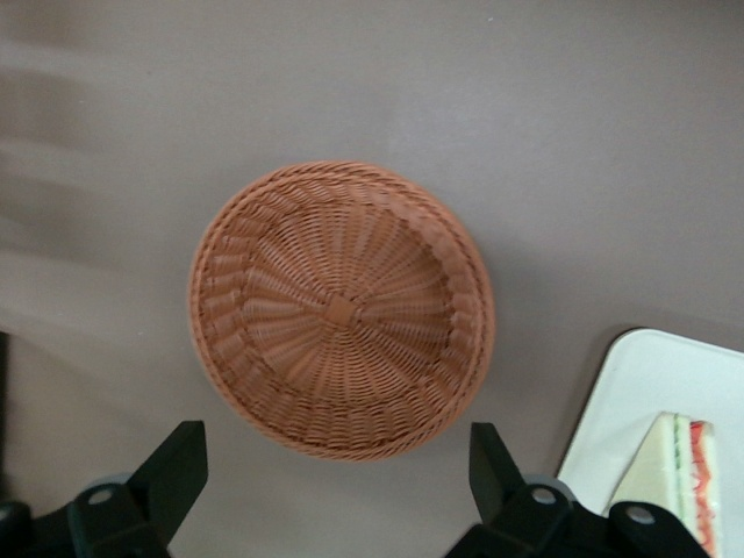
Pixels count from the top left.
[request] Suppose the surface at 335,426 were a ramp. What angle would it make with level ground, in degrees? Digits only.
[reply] 56
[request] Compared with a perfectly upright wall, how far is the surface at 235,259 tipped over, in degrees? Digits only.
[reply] 32
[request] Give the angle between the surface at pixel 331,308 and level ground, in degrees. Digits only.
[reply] 2
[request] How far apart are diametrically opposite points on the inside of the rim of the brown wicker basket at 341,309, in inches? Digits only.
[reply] 10.8
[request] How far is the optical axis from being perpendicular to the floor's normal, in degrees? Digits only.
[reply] 75
